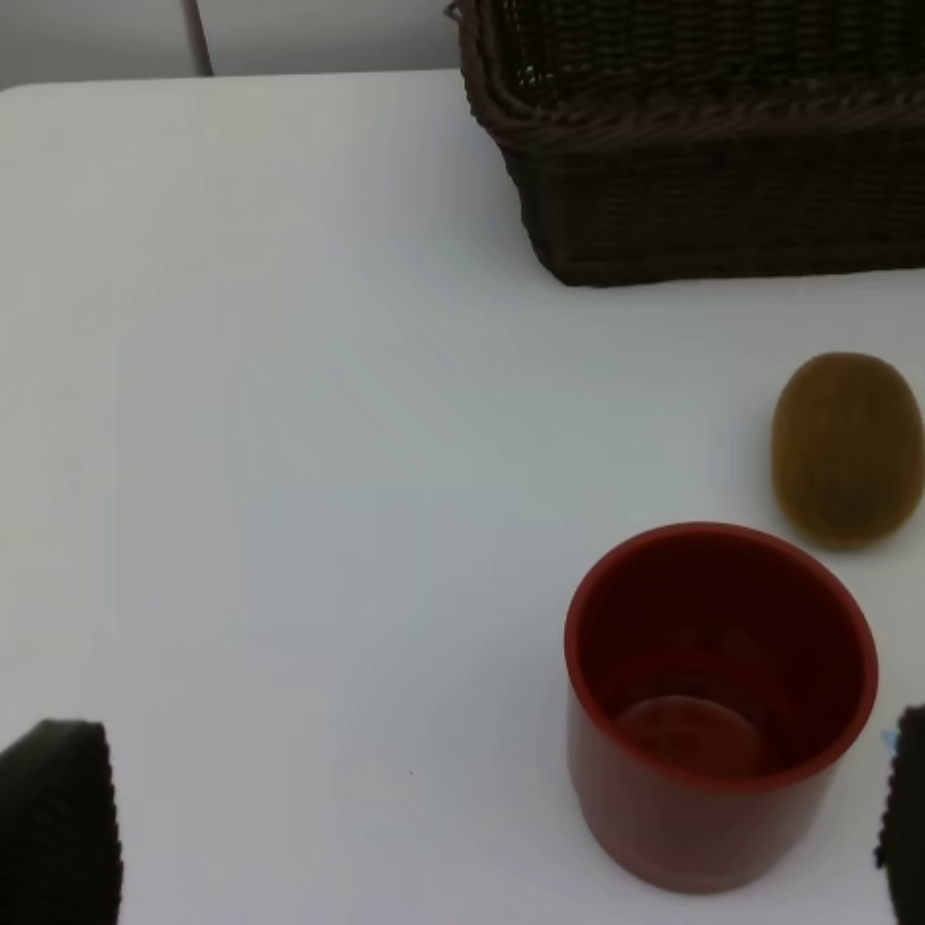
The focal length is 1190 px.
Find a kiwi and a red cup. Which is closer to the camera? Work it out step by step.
Kiwi: at (851, 439), depth ≈ 44.0 cm
Red cup: at (724, 665), depth ≈ 39.1 cm
Comparison: 39.1 < 44.0
Closer: red cup
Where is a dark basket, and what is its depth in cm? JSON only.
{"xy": [684, 130], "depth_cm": 45.3}
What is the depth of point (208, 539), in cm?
46.7
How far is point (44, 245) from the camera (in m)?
0.583
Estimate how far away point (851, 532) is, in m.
0.435
